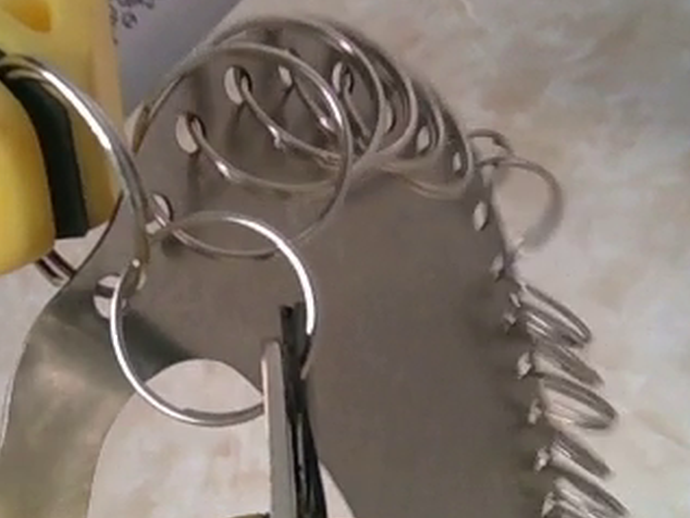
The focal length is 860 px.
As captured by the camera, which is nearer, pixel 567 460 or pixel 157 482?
pixel 567 460

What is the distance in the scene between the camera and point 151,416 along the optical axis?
18.22 inches

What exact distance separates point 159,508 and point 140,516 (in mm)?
13

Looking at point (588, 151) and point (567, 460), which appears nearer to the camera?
point (567, 460)

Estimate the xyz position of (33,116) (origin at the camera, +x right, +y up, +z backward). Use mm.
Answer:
(-27, 12, -73)

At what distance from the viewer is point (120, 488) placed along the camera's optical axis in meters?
0.440

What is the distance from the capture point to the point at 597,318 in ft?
1.159

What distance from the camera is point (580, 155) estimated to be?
414mm

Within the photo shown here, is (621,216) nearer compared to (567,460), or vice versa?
(567,460)

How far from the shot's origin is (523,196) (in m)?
0.416

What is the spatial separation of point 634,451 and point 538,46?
251mm

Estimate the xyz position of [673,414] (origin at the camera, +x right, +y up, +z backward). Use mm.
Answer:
(117, -55, -312)

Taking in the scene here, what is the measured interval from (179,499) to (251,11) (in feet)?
1.456

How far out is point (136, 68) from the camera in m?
0.750

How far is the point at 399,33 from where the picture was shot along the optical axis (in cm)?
56.6

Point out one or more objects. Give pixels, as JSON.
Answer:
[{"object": "small split ring", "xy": [216, 316]}, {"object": "key", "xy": [292, 460]}, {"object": "keyring", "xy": [310, 297]}]

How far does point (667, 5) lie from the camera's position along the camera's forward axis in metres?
0.444
